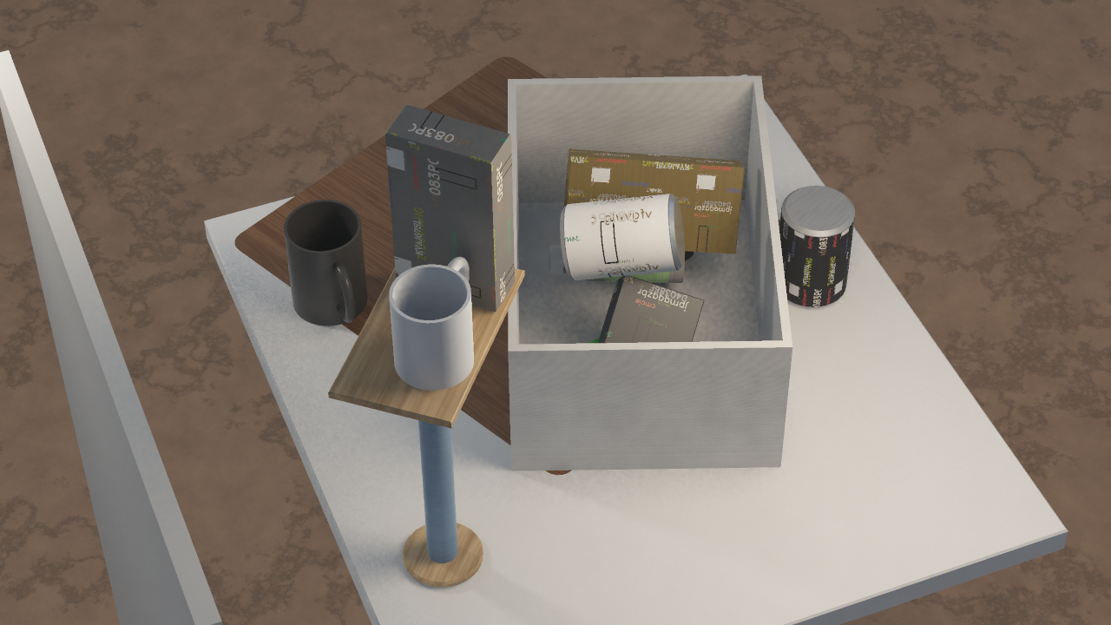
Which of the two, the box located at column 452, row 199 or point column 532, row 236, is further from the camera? Out of the box located at column 452, row 199 and point column 532, row 236, the one further from the camera is point column 532, row 236.
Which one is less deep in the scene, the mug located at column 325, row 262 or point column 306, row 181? Checking the mug located at column 325, row 262 against point column 306, row 181, the one with less depth is the mug located at column 325, row 262.
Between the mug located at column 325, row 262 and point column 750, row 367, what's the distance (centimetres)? A straight line from the mug located at column 325, row 262 to point column 750, row 367 would be 45 centimeters long.
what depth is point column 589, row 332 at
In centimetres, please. Point column 589, row 332 lies at roughly 240 centimeters from the camera.
